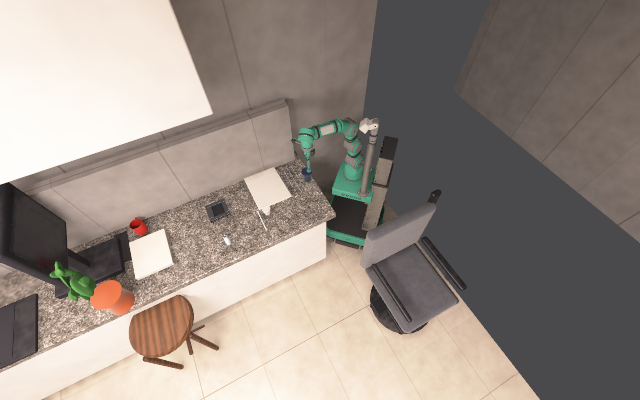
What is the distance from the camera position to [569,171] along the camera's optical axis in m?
3.37

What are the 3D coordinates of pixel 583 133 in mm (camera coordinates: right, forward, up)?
(2697, 3094, 681)

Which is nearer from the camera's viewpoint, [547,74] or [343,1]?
[343,1]

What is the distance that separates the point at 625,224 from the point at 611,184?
0.44 metres

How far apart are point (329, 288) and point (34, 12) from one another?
255.1cm

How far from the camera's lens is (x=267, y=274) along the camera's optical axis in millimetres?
2621

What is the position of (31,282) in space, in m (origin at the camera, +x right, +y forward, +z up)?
(-1.883, 1.974, -0.538)

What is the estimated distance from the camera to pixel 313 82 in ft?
7.29

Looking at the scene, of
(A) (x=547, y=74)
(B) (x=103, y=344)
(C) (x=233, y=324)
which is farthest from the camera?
(A) (x=547, y=74)

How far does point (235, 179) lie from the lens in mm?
2367

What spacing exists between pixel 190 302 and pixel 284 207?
1.04m

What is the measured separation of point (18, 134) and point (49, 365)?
179.9 cm

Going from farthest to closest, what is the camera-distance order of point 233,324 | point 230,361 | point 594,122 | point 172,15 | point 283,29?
point 594,122
point 233,324
point 230,361
point 283,29
point 172,15

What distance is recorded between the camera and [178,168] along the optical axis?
2027mm

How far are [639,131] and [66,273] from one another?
438.7 cm

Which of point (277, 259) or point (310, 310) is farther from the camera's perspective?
point (310, 310)

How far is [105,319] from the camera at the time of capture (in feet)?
6.04

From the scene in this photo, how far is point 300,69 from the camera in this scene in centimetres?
208.7

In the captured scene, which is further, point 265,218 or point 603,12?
point 603,12

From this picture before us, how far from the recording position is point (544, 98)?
10.829ft

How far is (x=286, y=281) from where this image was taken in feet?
9.41

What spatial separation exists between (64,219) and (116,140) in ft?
3.35

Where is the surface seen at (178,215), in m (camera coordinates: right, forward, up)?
(-1.048, 2.240, -0.115)
